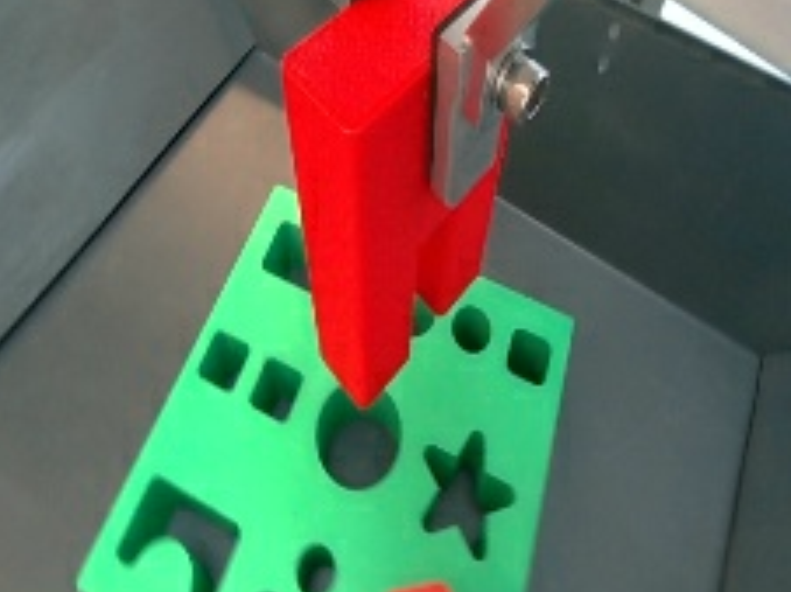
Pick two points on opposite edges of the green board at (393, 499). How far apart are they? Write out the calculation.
Actual span ≈ 22.9 cm
Edges: (170, 400), (531, 560)
Span in pixels = √((531 - 170)² + (560 - 400)²) = 395 px
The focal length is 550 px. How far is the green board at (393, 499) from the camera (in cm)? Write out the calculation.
Distance from the camera = focal length × actual span / span in pixels = 550 × 22.9 / 395 = 31.9 cm
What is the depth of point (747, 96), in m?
0.345
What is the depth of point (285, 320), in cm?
36.8
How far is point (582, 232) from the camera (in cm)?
44.8
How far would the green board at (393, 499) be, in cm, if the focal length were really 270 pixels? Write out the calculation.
Distance from the camera = focal length × actual span / span in pixels = 270 × 22.9 / 395 = 15.7 cm
